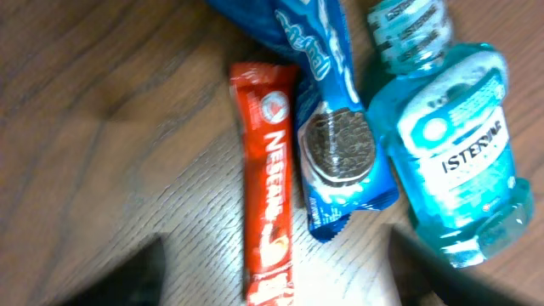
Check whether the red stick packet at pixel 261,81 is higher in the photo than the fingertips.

yes

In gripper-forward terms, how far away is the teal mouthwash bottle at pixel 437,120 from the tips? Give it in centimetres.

5.7 cm

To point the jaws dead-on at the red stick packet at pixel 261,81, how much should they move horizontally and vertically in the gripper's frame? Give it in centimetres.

0.4 cm to the left, 4.7 cm up

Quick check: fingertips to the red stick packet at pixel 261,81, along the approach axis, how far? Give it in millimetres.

61 mm

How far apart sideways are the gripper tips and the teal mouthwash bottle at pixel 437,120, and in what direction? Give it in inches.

3.2 in to the right

